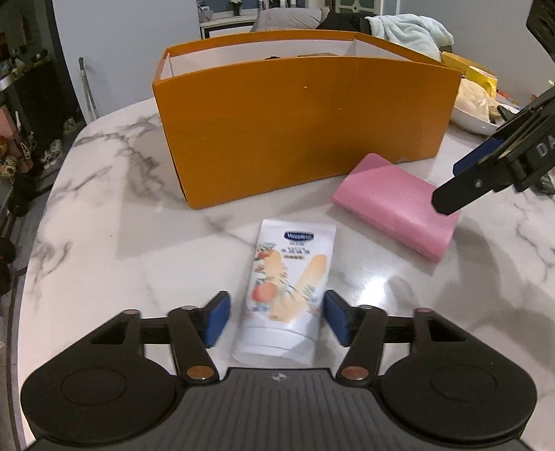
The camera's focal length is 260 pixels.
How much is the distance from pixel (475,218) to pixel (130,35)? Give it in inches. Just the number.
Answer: 67.4
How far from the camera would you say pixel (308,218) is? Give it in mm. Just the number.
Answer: 195
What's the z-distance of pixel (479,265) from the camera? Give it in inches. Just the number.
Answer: 6.2
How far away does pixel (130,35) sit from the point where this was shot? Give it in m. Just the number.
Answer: 1.030
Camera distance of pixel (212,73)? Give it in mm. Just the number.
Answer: 133
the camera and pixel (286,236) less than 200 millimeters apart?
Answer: Yes.
